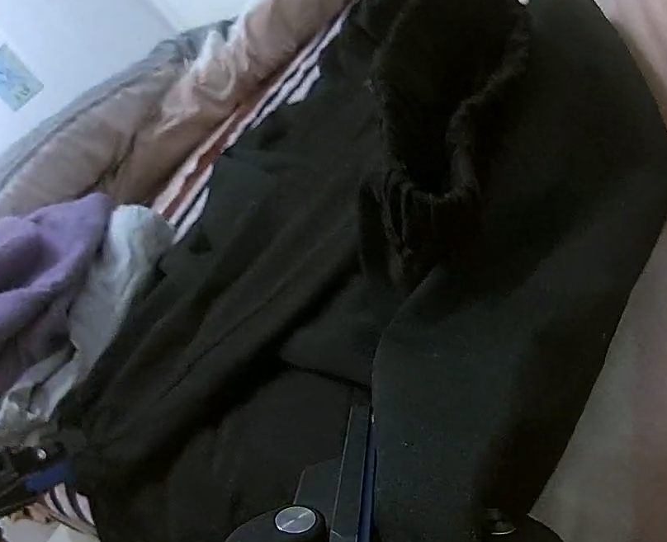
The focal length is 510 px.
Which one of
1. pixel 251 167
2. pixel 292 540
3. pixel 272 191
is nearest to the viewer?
pixel 292 540

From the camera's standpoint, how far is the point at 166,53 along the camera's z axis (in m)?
1.066

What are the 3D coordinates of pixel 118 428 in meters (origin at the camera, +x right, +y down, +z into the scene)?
(-0.167, 0.118, 0.350)

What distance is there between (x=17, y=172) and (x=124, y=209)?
331 millimetres

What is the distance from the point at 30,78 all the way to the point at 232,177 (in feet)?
9.920

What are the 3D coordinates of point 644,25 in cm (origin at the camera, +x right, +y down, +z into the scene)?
(12.9, -10.8, 16.8)

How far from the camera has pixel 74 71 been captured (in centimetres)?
289.1

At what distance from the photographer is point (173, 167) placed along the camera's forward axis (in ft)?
3.335

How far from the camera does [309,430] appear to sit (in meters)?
0.243

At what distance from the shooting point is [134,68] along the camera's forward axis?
3.297 ft

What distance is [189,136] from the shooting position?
39.57 inches

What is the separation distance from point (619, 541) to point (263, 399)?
8.06 inches

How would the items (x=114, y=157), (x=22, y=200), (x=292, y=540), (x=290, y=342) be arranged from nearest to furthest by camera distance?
(x=292, y=540)
(x=290, y=342)
(x=22, y=200)
(x=114, y=157)

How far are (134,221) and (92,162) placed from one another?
0.369 meters

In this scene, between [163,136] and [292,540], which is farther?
[163,136]

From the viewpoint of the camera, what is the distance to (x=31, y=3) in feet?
8.796

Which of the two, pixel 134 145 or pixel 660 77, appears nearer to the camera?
pixel 660 77

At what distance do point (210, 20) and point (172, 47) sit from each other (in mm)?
2852

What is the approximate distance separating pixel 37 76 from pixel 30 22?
454 millimetres

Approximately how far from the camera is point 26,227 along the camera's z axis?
1.820 feet

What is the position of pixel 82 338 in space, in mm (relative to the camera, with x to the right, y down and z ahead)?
(-278, 71, 505)

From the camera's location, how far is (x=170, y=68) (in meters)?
1.034

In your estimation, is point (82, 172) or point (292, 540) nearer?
point (292, 540)
